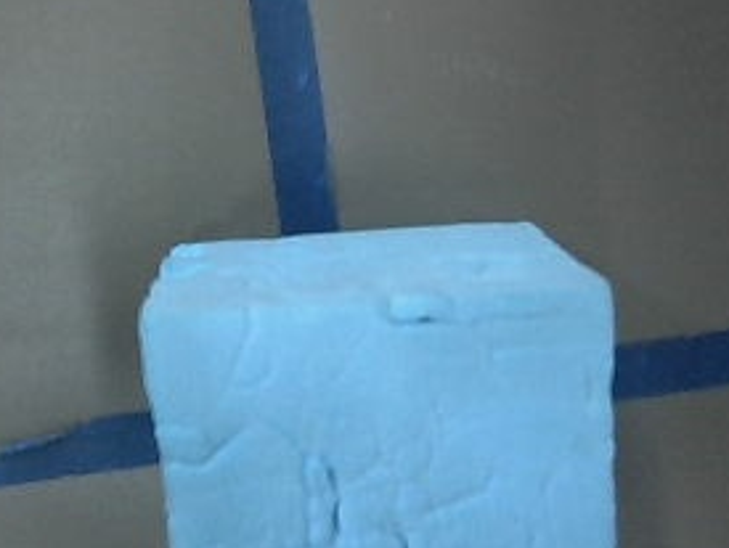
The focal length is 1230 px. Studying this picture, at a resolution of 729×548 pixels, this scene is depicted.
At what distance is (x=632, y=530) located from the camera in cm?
21.7

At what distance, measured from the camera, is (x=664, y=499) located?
0.22 m

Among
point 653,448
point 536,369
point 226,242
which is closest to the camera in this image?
point 536,369

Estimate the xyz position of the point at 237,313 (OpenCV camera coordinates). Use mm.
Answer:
(-15, 5, 148)

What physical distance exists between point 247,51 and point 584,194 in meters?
0.06

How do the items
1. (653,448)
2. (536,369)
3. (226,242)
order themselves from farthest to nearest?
(653,448)
(226,242)
(536,369)

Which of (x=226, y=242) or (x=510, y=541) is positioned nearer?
(x=510, y=541)

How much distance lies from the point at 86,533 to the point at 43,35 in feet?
0.28

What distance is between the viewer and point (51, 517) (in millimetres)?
209

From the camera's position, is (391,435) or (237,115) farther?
(237,115)

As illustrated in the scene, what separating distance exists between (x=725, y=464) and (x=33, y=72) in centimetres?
13.4

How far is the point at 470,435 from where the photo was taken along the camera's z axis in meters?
0.15

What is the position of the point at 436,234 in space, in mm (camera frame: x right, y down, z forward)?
(11, -6, 196)

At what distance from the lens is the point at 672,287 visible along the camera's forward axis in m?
0.21

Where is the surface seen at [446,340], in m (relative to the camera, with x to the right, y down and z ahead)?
(0.010, 0.008, 0.151)

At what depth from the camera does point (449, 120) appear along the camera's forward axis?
0.659 ft

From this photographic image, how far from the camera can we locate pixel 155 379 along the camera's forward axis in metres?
0.15

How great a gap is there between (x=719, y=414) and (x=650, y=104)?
2.14 inches

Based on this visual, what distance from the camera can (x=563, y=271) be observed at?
0.16 metres

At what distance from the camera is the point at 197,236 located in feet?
0.66

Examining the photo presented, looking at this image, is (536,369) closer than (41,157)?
Yes

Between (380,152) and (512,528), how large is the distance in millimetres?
71
